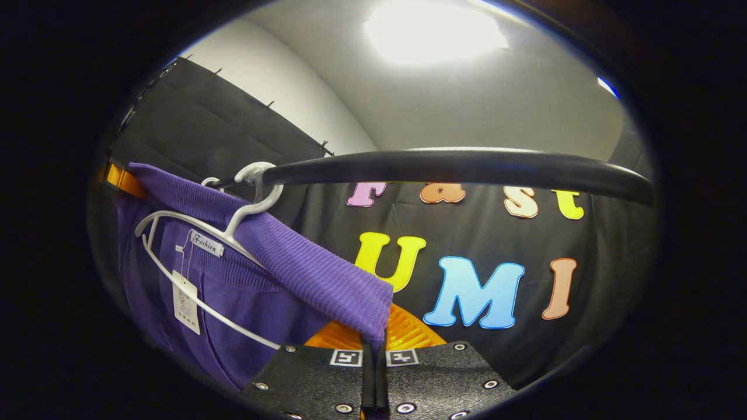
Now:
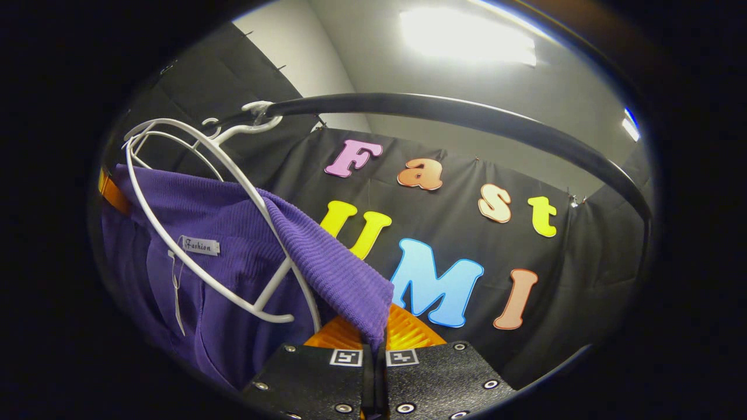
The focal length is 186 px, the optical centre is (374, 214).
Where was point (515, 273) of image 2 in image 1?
[554, 264]
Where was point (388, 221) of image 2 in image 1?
[423, 243]
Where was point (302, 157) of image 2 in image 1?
[320, 193]
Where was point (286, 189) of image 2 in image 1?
[314, 230]
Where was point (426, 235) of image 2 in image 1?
[462, 249]
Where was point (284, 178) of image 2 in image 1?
[309, 220]
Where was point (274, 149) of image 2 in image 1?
[290, 191]
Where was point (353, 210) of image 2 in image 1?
[386, 238]
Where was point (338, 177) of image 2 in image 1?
[361, 207]
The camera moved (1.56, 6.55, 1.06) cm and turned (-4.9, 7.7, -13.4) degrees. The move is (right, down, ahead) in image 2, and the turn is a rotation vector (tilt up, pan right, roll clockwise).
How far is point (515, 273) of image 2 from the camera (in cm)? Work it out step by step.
Same point in image 1: (554, 264)
Lens distortion: too large to triangulate
Depth ≈ 54.6 cm
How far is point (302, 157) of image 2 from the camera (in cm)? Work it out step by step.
Same point in image 1: (320, 193)
Lens distortion: too large to triangulate
Depth ≈ 105.5 cm
